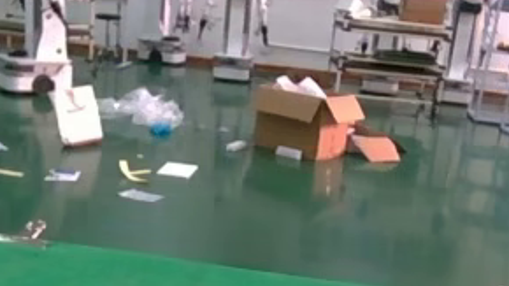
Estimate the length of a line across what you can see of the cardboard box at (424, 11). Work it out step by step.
True size ≈ 41.2 cm
Edge pixels: (401, 11), (444, 11)
Size in the image = 444 - 401 = 43 px
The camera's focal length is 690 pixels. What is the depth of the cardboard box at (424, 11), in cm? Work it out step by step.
Depth = focal length * true size / size in the image = 690 * 41.2 / 43 = 661.1 cm
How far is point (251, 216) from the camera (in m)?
3.48
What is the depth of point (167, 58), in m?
7.00
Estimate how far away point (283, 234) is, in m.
3.32
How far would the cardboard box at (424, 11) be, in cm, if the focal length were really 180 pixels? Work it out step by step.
Depth = focal length * true size / size in the image = 180 * 41.2 / 43 = 172.5 cm
